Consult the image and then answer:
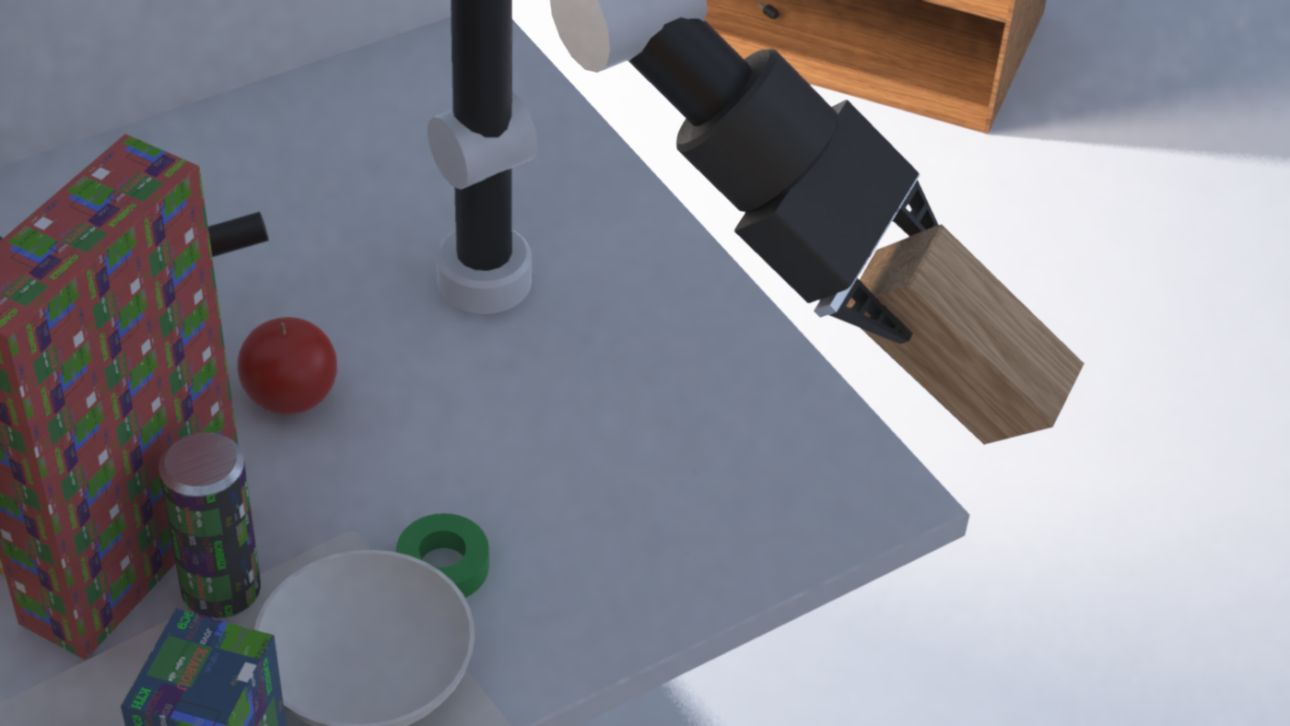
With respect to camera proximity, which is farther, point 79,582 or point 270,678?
point 79,582

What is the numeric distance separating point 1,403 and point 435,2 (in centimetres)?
74.9

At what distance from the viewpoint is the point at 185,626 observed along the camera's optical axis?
4.150ft

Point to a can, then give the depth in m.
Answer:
[210, 524], 1.367 m

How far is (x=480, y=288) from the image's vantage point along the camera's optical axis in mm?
1629

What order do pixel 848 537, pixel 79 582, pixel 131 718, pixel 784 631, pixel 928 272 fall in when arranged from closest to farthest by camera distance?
pixel 928 272 → pixel 131 718 → pixel 79 582 → pixel 848 537 → pixel 784 631

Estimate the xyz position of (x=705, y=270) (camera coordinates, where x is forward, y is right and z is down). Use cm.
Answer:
(169.8, 4.7, -7.3)

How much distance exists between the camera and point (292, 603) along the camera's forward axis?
4.660 ft

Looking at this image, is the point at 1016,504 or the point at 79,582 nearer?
the point at 79,582

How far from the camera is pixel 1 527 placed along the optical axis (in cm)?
135.1

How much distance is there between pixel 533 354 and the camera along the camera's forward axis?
64.05 inches

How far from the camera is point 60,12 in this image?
5.526 feet

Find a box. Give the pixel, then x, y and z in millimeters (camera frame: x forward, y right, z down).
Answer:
(103, 386), at (1304, -326, 14)

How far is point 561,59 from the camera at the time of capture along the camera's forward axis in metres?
2.944

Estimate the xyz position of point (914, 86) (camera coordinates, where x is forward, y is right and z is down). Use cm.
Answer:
(292.6, 36.4, -37.4)

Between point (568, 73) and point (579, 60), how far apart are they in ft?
6.017

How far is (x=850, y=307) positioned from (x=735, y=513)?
0.389 meters

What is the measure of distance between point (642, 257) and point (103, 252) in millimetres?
553

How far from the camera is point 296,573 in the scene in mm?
1419
